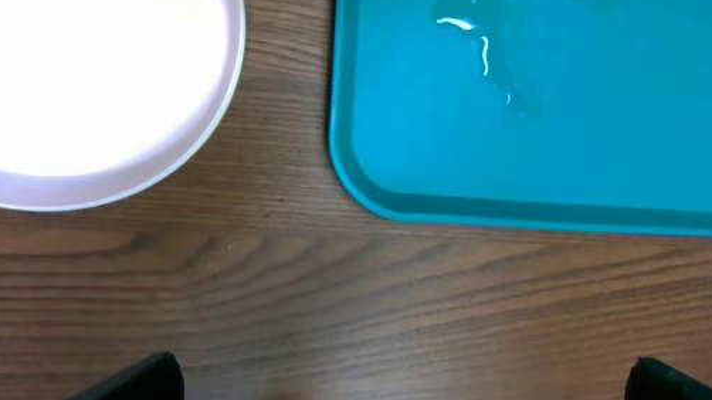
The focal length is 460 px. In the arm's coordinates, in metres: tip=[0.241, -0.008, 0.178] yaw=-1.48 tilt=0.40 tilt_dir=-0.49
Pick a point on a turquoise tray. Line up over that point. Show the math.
Turquoise tray: pixel (577, 94)
Spot straight below the gripper: (331, 233)
Gap right in the image ≈ 0.159 m
Gap up in the image ≈ 0.087 m
Image right, in the arm's axes = (cos(yaw), sin(yaw)) = (cos(-1.48), sin(-1.48)) = (0.091, -0.996)
Image up, in the arm's axes = (-sin(yaw), cos(yaw)) = (0.996, 0.091)
Move = gap right * image right + gap up * image up = 0.159 * (0.091, -0.996) + 0.087 * (0.996, 0.091) = (0.101, -0.150) m
Goal = tip + move = (0.241, -0.008) + (0.101, -0.150) = (0.342, -0.158) m
Length of the move = sqrt(0.101^2 + (-0.150)^2) = 0.181 m
Lined up before the move (within 0.02 m)? 0.181 >= 0.02, so no
